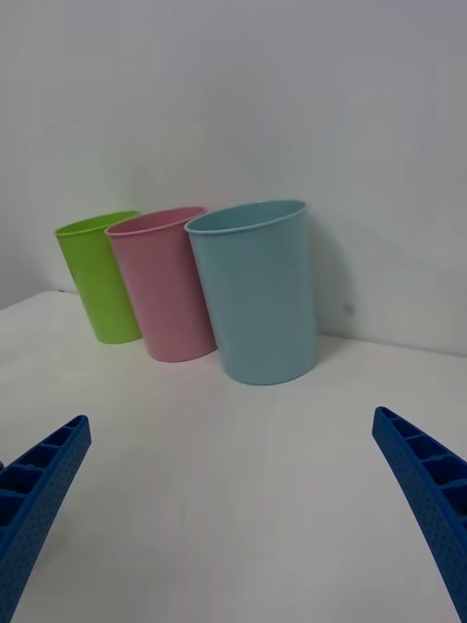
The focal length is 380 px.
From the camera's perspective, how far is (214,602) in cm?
28.8

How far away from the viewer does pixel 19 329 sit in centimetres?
90.5

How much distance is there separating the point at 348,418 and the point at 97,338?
51.9 cm

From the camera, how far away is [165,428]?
0.484 m

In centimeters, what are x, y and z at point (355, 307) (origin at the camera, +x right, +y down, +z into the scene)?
(18.9, -1.1, 57.5)

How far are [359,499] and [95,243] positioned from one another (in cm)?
54.3

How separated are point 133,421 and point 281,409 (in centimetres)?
19.7

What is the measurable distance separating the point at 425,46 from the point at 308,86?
134 mm

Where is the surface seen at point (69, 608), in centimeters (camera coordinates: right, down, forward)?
(-12.8, 23.6, 30.3)

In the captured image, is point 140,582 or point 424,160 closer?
point 140,582

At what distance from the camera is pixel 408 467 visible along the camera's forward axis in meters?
0.115

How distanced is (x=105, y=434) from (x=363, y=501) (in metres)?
0.320

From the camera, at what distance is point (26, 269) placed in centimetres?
121.2

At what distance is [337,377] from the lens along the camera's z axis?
1.691 feet

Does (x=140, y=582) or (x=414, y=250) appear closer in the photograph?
(x=140, y=582)

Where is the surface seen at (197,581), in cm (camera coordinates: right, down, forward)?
(-2.6, 21.6, 30.5)

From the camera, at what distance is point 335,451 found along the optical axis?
0.401 metres

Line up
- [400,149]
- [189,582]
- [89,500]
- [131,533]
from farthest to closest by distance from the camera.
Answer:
[400,149] → [89,500] → [131,533] → [189,582]

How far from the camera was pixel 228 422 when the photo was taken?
18.60 inches

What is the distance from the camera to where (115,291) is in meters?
0.691

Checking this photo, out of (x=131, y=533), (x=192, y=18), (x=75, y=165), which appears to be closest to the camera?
(x=131, y=533)

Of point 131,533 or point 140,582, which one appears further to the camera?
point 131,533

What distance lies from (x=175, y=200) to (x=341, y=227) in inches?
12.34
